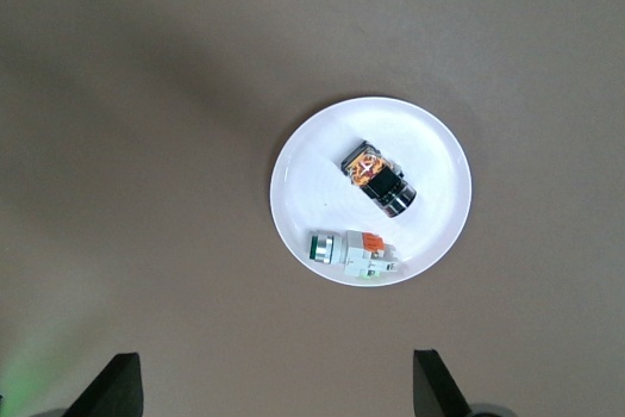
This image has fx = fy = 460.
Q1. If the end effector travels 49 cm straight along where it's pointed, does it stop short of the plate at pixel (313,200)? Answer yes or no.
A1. no

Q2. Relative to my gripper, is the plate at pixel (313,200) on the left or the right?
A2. right

